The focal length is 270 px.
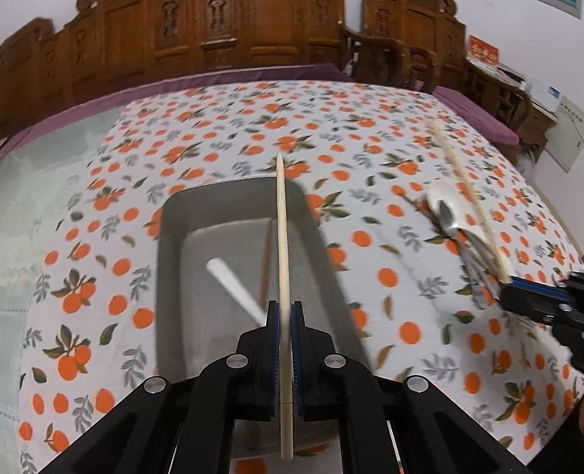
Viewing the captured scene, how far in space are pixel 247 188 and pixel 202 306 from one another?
0.11 metres

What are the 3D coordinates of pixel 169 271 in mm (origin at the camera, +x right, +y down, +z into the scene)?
(-96, 27, 191)

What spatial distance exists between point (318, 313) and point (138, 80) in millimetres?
1301

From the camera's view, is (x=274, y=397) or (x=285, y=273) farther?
(x=285, y=273)

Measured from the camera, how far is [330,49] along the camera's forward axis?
1.03 metres

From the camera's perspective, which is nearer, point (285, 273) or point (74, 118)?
point (285, 273)

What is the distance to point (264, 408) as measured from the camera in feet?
0.21

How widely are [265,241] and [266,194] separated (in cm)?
4.4

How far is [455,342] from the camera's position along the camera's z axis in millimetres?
193

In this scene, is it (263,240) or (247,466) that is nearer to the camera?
(247,466)

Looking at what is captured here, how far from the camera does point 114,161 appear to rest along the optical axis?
0.34m

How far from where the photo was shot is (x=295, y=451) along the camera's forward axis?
5.42 inches

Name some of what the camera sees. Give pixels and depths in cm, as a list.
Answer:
- pale wooden chopstick (282,243): 14.8 cm
- dark chopstick (265,268): 23.1 cm
- white spoon (234,286): 20.8 cm
- grey metal tray (182,226): 23.6 cm

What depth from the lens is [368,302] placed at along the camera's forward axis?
21.8 centimetres

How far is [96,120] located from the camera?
0.46m

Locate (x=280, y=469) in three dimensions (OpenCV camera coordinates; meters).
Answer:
(-0.007, 0.157, 0.129)

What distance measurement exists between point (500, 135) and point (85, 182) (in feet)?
4.50

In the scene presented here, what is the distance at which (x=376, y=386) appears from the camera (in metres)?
0.07
